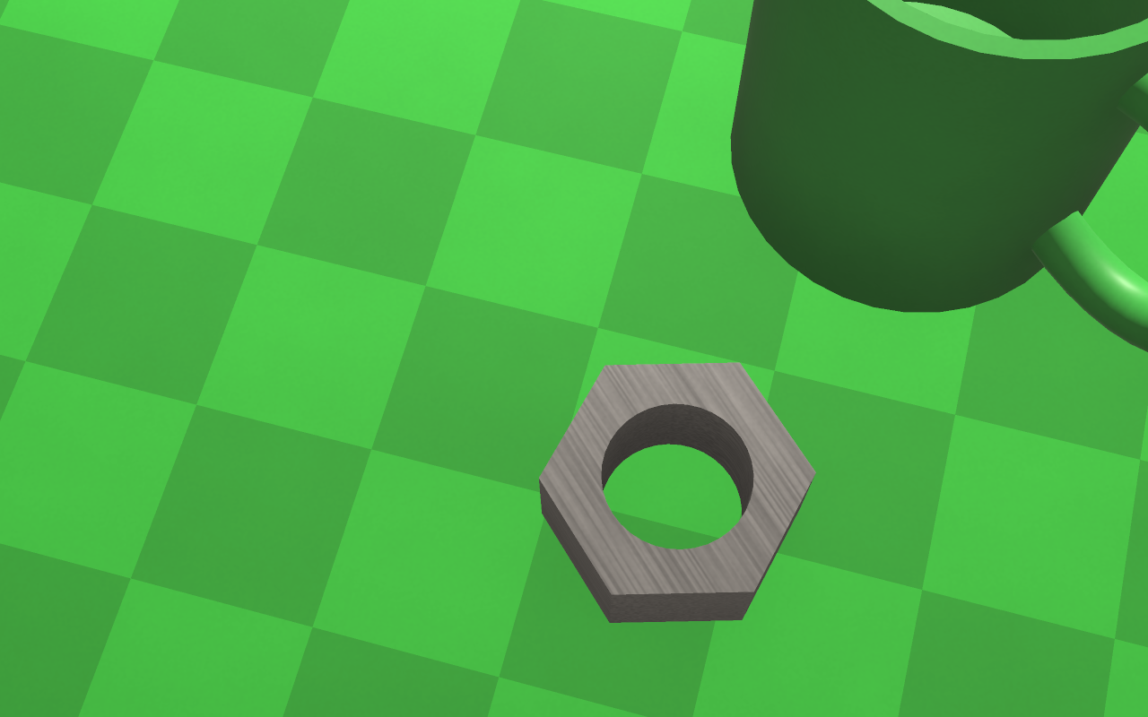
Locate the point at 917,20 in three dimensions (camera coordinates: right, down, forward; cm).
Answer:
(4.6, -4.5, 21.2)

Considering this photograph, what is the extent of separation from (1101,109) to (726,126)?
0.089 m

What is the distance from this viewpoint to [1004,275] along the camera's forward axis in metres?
0.278

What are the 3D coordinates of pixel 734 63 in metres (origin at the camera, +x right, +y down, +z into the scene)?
(0.031, -0.057, 0.307)

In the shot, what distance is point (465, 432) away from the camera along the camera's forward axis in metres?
0.279

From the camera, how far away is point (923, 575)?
26.9cm

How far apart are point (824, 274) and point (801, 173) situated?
0.028m

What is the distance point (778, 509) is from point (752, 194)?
64mm

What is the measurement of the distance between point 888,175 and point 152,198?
0.137 metres

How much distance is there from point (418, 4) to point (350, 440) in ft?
0.298

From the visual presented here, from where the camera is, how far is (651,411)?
26.0 centimetres

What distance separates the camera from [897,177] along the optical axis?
0.245 meters

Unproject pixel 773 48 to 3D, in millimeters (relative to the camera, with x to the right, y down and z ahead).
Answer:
(31, -48, 248)

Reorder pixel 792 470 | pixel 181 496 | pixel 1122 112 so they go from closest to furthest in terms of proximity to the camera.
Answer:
pixel 1122 112, pixel 792 470, pixel 181 496

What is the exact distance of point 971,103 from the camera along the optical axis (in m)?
0.221

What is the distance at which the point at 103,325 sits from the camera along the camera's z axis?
0.287 metres

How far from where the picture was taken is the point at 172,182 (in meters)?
0.298

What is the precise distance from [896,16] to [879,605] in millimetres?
103

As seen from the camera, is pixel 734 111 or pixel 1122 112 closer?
pixel 1122 112

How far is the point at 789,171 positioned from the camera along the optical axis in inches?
10.45

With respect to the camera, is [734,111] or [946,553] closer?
[946,553]

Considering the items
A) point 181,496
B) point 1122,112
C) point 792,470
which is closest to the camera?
point 1122,112
